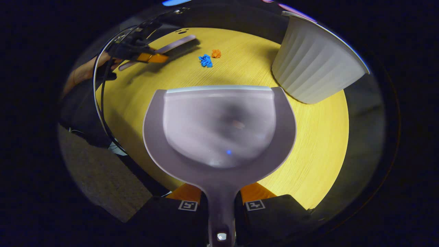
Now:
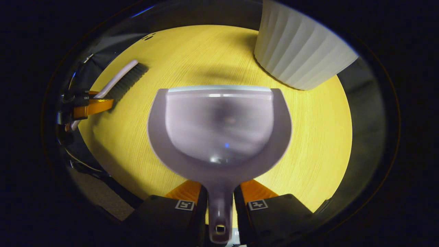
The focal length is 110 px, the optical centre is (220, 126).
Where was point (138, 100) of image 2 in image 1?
hidden
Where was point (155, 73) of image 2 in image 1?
[180, 69]
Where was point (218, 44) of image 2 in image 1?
[244, 52]
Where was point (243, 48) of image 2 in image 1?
[264, 60]
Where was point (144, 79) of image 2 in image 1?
[169, 72]
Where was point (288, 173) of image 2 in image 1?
[282, 182]
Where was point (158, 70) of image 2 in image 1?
[184, 67]
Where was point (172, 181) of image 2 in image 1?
hidden
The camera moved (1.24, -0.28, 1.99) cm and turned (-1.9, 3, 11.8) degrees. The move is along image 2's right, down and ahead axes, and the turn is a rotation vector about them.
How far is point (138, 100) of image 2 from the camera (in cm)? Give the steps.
Same point in image 1: hidden, so can't triangulate
Estimated depth: about 19.2 cm
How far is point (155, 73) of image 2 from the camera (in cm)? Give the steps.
Same point in image 1: (180, 69)
Lens distortion: too large to triangulate
Estimated depth: about 21.2 cm
